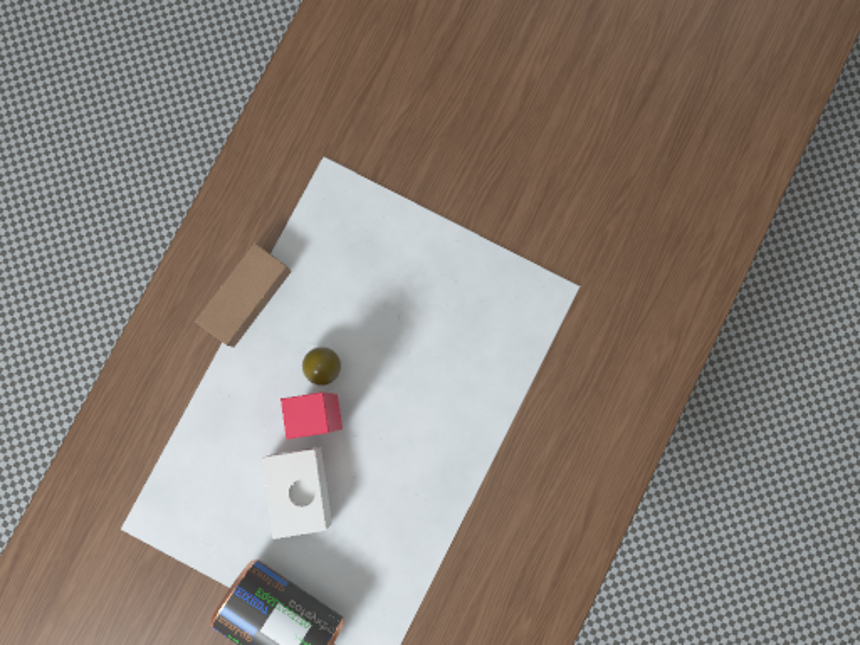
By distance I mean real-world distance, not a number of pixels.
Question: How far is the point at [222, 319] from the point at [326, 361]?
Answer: 11.5 centimetres

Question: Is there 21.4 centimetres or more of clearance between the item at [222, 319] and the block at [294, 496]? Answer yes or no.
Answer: no

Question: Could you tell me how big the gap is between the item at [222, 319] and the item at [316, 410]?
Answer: 8.9 centimetres

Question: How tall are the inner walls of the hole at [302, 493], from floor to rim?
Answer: 1.5 centimetres

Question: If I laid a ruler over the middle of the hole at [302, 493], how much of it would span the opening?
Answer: 2.6 centimetres

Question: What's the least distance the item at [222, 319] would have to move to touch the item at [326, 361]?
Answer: 6.8 centimetres

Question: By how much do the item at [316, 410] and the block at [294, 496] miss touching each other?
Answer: 1.4 centimetres

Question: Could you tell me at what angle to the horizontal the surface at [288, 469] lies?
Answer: 0 deg

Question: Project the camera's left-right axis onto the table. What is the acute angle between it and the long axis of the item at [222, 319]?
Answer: 54 deg

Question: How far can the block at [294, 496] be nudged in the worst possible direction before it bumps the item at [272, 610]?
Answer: 2.8 centimetres

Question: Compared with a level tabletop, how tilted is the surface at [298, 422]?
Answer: 0 deg

